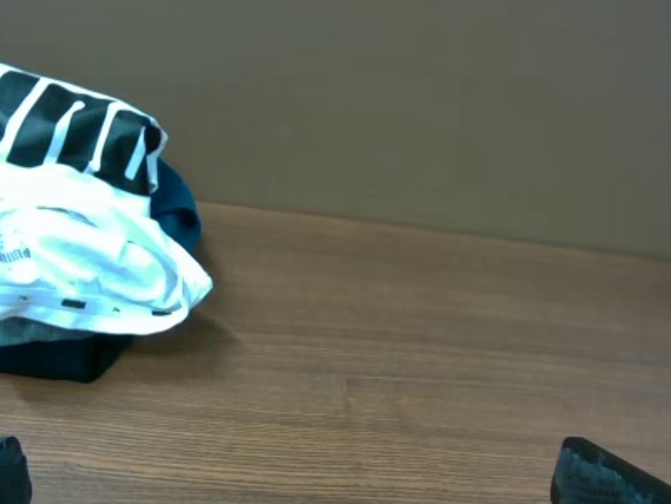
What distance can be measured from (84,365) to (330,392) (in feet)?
0.528

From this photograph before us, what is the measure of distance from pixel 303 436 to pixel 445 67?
15.91 inches

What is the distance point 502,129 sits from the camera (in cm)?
60.7

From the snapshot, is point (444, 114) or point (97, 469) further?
point (444, 114)

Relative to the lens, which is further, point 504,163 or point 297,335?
point 504,163

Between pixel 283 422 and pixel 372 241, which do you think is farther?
pixel 372 241

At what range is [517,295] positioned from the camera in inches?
21.60

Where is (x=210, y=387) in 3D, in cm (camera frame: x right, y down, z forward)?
(-8.3, 8.9, 34.9)

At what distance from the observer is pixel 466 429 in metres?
0.364

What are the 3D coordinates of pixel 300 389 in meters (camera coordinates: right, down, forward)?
(-0.024, 0.093, 0.366)

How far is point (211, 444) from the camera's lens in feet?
1.014

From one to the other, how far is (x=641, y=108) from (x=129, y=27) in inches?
21.18

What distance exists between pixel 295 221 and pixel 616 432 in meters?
0.359

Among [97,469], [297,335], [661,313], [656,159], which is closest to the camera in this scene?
[97,469]

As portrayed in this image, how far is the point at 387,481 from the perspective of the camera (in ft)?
1.023

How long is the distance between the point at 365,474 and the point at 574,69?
0.473 meters

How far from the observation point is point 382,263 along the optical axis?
55.5 cm

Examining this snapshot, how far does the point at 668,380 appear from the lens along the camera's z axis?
1.532ft

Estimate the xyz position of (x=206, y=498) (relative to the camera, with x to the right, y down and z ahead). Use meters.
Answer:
(-0.068, 0.130, 0.277)

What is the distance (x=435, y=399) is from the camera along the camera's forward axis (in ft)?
1.266

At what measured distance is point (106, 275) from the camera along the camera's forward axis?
317 mm

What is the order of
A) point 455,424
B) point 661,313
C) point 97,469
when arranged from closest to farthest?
point 97,469 → point 455,424 → point 661,313

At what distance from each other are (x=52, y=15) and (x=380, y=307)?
41.2 centimetres
